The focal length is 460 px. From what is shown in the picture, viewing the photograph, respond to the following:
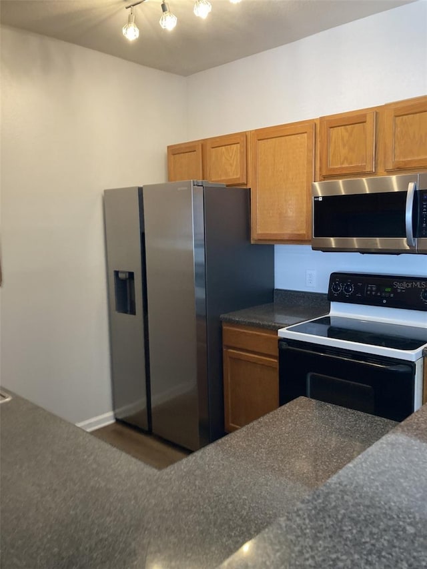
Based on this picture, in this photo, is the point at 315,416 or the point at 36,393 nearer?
the point at 315,416

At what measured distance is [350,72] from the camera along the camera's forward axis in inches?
109

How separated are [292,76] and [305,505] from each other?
295cm

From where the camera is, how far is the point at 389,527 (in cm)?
62

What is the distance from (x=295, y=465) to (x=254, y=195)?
7.14 ft

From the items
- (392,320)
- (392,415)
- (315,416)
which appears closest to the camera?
(315,416)

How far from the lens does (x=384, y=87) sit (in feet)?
8.68

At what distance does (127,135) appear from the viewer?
11.1 feet

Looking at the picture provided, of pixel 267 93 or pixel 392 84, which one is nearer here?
pixel 392 84

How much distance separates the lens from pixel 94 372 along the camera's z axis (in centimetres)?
330

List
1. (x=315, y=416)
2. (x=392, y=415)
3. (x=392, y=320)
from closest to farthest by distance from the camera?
(x=315, y=416), (x=392, y=415), (x=392, y=320)

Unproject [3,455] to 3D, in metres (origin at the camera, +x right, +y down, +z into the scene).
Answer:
(-0.46, 0.37, 1.00)

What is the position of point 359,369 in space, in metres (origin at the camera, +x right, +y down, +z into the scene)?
(0.69, 0.41, 2.19)

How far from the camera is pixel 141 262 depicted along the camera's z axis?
3051mm

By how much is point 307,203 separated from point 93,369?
187cm

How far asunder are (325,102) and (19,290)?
2.24 metres

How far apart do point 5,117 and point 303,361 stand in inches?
87.3

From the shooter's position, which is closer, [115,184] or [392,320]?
[392,320]

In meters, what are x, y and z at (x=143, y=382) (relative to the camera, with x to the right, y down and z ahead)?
(-0.48, 0.67, 3.17)

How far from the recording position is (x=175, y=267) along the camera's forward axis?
9.32ft

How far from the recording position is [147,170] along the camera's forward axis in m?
3.53

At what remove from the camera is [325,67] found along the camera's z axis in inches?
113

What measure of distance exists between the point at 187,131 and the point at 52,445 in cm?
317
